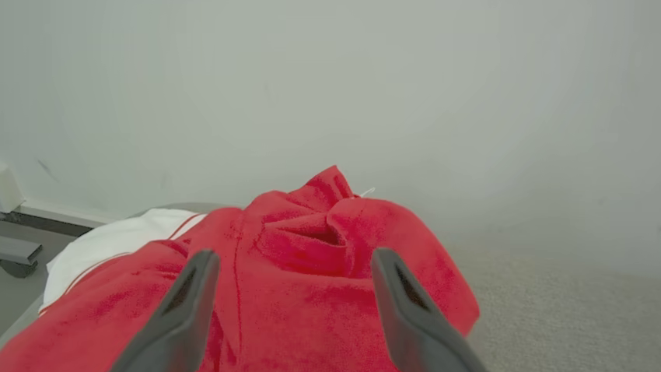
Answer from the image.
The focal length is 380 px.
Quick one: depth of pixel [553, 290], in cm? Around 27.6cm.
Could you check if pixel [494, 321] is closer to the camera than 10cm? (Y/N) N.
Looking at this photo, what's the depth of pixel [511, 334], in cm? Around 23.8cm.
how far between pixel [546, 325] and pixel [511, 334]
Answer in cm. Around 2.6cm.
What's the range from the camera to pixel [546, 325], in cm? Around 24.6cm.
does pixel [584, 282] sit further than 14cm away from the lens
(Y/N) Y.
